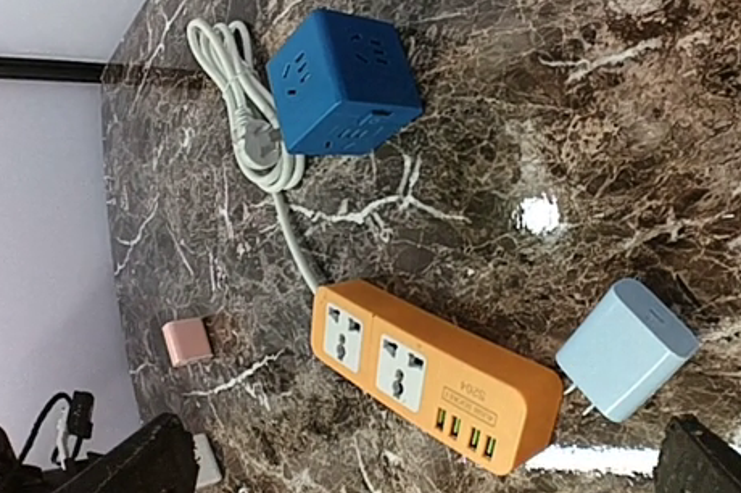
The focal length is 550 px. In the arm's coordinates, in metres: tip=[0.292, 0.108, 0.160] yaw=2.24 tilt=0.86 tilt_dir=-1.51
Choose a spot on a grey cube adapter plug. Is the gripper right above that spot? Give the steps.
Grey cube adapter plug: pixel (632, 343)
Where the gripper would land: (687, 301)
Offset right in the image ≈ -0.013 m
Offset up in the image ≈ -0.014 m
Image right, in the arm's axes = (cos(yaw), sin(yaw)) = (cos(2.24), sin(2.24)) = (-0.620, 0.784)
Image up, in the arm's axes = (-sin(yaw), cos(yaw)) = (-0.784, -0.620)
Move = offset right × image right + offset up × image up = -0.013 × (-0.620, 0.784) + (-0.014) × (-0.784, -0.620) = (0.019, -0.002) m
Target = tip + move = (0.292, 0.108) + (0.019, -0.002) = (0.311, 0.106) m
Distance to move = √(0.019² + (-0.002)²) = 0.019 m
Lined up (within 0.02 m)? 0.019 < 0.02, so yes
